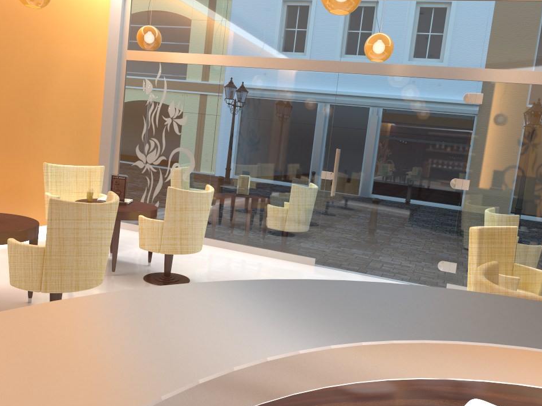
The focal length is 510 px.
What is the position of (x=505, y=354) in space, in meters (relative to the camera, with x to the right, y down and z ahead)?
(0.58, 0.38, 1.26)

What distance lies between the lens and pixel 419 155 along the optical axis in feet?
19.9

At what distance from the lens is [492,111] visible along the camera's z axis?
227 inches

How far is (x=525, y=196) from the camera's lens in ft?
18.8

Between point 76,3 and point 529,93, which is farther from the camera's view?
point 76,3

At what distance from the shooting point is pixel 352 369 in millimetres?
1166

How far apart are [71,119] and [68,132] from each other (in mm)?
186

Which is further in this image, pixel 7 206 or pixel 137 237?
pixel 137 237

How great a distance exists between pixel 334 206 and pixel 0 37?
4394mm

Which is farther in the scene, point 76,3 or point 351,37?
point 76,3

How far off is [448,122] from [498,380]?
5.11 meters

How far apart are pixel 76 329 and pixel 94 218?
2.58 m

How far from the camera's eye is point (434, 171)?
603 centimetres

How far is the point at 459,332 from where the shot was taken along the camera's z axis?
1313 millimetres

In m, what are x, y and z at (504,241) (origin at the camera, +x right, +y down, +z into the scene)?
(2.18, 0.36, 4.73)

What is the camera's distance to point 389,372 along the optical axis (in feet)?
3.97

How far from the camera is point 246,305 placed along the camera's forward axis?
134 centimetres

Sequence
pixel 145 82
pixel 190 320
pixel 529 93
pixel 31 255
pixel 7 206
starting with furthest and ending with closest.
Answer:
pixel 145 82 → pixel 7 206 → pixel 529 93 → pixel 31 255 → pixel 190 320

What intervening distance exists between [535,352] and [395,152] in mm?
5086

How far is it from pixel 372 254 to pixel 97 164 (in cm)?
425

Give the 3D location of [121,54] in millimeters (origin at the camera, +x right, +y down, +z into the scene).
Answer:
(-2191, -2179, 7413)

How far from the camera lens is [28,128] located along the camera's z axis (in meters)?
6.28

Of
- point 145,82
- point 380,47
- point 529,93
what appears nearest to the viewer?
point 380,47
